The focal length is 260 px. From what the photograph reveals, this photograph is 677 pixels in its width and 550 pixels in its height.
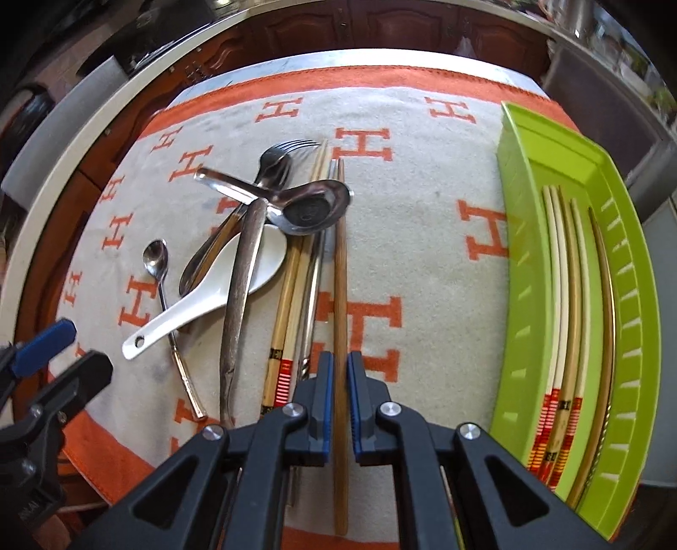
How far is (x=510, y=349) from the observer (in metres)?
0.111

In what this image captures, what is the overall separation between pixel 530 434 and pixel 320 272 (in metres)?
0.132

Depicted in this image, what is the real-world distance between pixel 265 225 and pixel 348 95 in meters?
0.183

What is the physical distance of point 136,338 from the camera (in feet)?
0.382

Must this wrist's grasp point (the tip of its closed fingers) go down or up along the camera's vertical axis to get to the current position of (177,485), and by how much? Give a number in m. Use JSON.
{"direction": "down", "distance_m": 0.018}

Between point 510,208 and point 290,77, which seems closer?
point 510,208

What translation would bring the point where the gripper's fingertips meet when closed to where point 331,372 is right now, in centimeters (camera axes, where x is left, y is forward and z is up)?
(0.4, -2.6, 0.3)

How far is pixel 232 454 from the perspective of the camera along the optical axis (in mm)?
63

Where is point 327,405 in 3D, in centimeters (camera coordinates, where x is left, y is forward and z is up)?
(0.4, 8.3, -3.9)

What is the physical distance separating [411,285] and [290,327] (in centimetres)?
6.9

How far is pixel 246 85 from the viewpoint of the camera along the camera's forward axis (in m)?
0.264

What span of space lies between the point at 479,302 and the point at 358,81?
0.273 m

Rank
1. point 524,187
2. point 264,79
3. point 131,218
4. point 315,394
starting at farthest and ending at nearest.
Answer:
point 264,79, point 131,218, point 524,187, point 315,394

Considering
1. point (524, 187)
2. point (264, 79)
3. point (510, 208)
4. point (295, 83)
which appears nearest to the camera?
point (524, 187)

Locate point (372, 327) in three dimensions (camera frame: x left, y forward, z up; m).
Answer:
(-0.018, 0.134, -0.019)

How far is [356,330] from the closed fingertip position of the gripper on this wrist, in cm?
1.9

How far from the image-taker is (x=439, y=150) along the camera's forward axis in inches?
6.76

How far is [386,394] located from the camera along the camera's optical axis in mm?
91

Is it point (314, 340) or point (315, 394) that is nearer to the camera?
point (315, 394)

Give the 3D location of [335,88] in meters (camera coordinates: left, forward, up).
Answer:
(0.005, 0.223, 0.228)

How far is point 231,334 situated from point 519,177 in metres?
0.194

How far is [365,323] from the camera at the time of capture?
0.136 meters

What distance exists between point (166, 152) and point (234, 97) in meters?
0.119

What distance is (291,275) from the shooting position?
0.145 metres

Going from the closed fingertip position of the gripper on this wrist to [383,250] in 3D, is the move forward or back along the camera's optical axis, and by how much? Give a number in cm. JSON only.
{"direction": "forward", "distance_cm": 1.9}

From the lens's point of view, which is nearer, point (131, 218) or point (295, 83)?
point (131, 218)

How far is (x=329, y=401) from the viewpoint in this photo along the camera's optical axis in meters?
0.085
